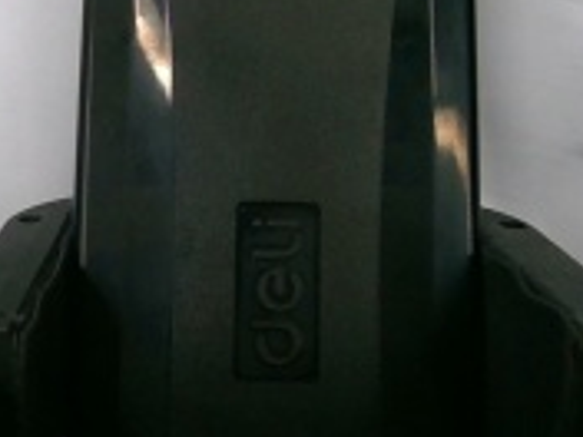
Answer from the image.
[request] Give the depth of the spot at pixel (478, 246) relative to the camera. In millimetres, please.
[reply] About 81 millimetres from the camera.
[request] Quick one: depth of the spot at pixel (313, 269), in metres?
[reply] Roughly 0.076 metres.
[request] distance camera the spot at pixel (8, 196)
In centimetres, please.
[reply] Roughly 11.2 centimetres from the viewpoint.
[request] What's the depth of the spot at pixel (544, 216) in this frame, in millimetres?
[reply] I'd estimate 126 millimetres.
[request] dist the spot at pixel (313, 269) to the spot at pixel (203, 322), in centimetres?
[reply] About 1.3 centimetres.
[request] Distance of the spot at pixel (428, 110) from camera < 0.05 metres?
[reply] No
